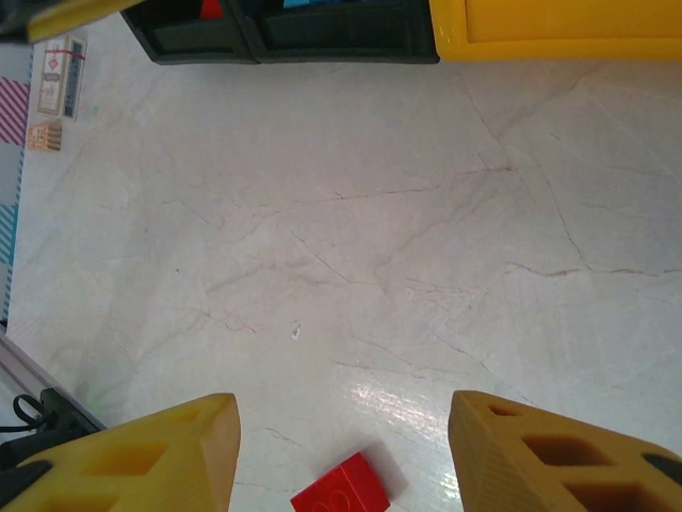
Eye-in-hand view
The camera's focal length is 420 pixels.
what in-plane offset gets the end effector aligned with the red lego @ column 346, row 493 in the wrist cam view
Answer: 0.004 m right and 0.139 m down in the end effector's frame.
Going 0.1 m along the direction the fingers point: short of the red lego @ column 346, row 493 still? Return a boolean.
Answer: false
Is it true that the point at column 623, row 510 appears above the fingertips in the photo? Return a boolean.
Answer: False.
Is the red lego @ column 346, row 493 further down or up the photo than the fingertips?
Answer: The red lego @ column 346, row 493 is further down in the photo.
